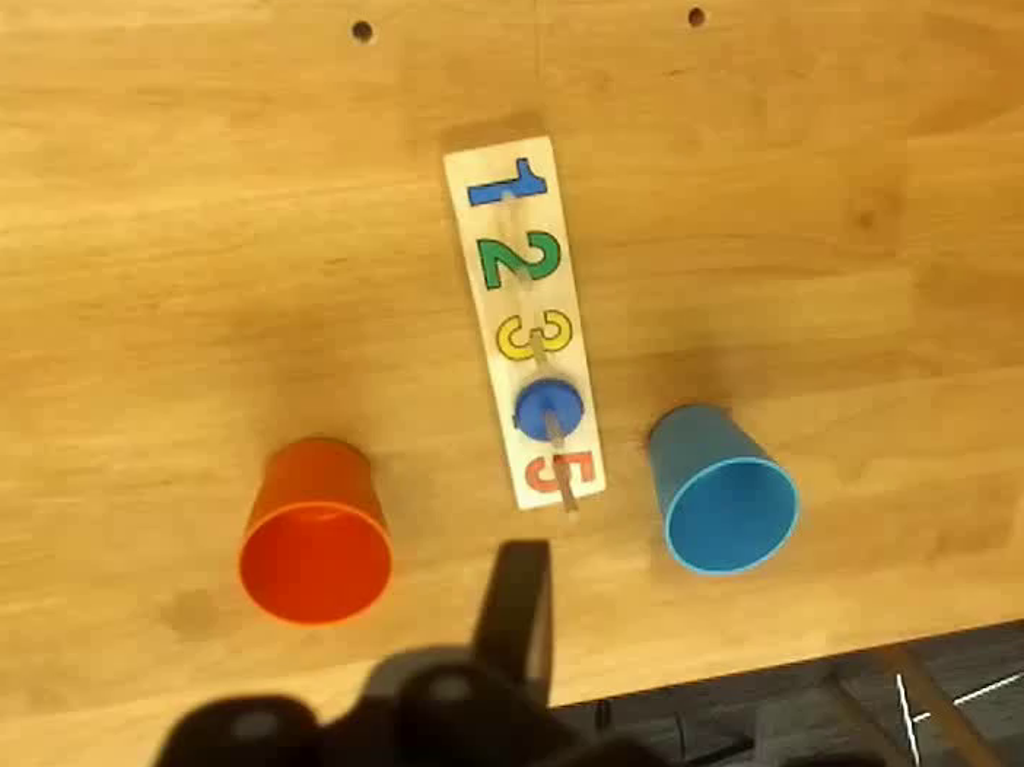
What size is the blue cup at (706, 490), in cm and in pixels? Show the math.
Actual size ≈ 9.8 cm
Edges: (651, 435), (771, 555)
Size in pixels = sqrt((771 - 651)^2 + (555 - 435)^2) = 170 px
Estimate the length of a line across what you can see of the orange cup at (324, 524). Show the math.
Actual size ≈ 9.9 cm
Edges: (300, 623), (345, 444)
Size in pixels = sqrt((345 - 300)^2 + (623 - 444)^2) = 185 px
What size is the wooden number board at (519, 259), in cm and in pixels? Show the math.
Actual size ≈ 18.6 cm
Edges: (495, 144), (564, 471)
Size in pixels = sqrt((564 - 495)^2 + (471 - 144)^2) = 334 px
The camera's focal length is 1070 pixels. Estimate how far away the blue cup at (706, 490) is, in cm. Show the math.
Distance = focal length * actual size / size in pixels = 1070 * 9.8 / 170 = 61.7 cm
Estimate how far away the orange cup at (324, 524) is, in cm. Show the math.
Distance = focal length * actual size / size in pixels = 1070 * 9.9 / 185 = 57.3 cm
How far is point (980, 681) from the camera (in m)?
2.050
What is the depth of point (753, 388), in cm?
64.1
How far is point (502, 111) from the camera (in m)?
0.522
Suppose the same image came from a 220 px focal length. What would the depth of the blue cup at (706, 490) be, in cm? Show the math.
Distance = focal length * actual size / size in pixels = 220 * 9.8 / 170 = 12.7 cm
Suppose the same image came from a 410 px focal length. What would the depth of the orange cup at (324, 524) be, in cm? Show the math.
Distance = focal length * actual size / size in pixels = 410 * 9.9 / 185 = 21.9 cm
